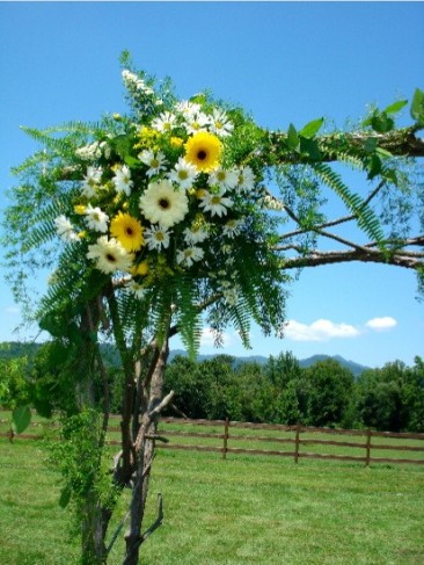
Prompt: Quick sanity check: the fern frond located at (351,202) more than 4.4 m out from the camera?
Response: No

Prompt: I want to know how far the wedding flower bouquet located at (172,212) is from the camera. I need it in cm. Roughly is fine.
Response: 232

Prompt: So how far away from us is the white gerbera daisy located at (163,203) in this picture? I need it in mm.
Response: 2318

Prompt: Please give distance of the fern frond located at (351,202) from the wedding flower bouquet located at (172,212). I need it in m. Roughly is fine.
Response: 0.40

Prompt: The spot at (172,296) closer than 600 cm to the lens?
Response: Yes

